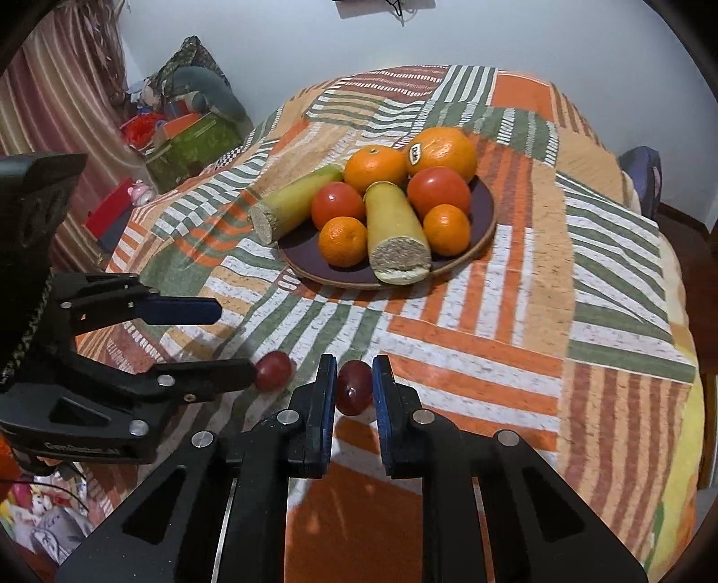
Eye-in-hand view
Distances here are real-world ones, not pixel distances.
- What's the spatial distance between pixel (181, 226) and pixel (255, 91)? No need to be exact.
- 54 in
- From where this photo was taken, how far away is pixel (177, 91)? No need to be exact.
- 39 in
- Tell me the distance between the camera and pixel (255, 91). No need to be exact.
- 45 in
